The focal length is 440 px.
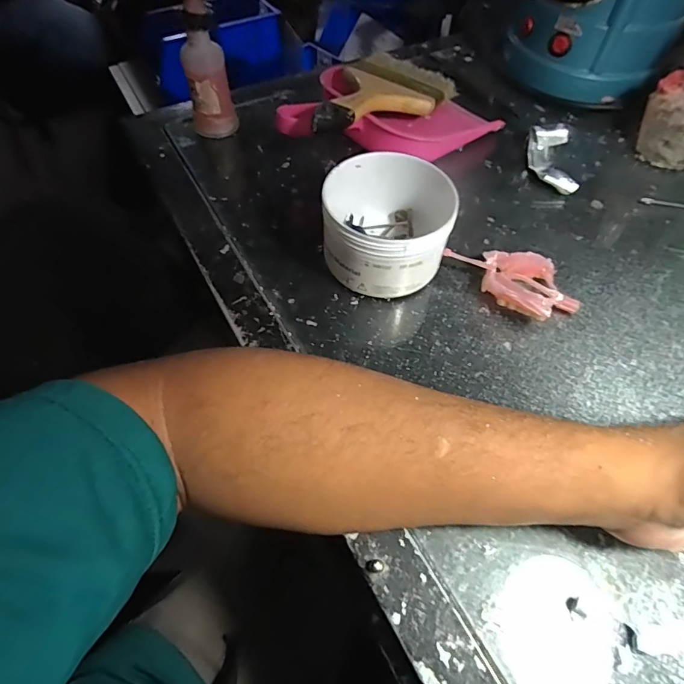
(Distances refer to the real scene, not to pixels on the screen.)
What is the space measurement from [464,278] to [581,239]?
0.379 ft

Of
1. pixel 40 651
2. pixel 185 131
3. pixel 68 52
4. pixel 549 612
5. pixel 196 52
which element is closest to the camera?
pixel 40 651

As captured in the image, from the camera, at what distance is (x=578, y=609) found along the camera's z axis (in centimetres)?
22.1

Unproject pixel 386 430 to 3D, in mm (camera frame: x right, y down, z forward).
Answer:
(21, 41, 207)

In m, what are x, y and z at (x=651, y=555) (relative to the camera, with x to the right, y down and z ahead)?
(0.167, 0.115, 0.239)

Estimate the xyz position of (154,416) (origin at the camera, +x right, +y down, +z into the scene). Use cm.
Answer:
(-8.6, 3.4, 20.4)

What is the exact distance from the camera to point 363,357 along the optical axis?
0.304 metres

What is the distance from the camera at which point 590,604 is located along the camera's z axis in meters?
0.222

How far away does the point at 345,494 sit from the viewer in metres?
0.205

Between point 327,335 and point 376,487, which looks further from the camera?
point 327,335

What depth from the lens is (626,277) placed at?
1.150 feet

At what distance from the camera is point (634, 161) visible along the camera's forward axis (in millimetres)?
438

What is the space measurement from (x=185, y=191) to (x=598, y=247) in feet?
1.166

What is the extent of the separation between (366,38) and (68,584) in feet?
2.950

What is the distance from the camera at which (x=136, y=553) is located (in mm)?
185

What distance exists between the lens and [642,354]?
0.311 metres

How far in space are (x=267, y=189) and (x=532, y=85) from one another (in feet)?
1.118

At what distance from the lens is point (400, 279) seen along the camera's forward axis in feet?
1.013

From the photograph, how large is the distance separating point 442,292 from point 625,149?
0.282m

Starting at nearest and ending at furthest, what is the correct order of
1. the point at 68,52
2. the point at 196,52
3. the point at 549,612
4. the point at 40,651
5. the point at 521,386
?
the point at 40,651
the point at 549,612
the point at 521,386
the point at 196,52
the point at 68,52

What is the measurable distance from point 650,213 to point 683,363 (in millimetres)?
158

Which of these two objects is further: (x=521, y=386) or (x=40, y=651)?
(x=521, y=386)

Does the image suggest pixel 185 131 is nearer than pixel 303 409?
No
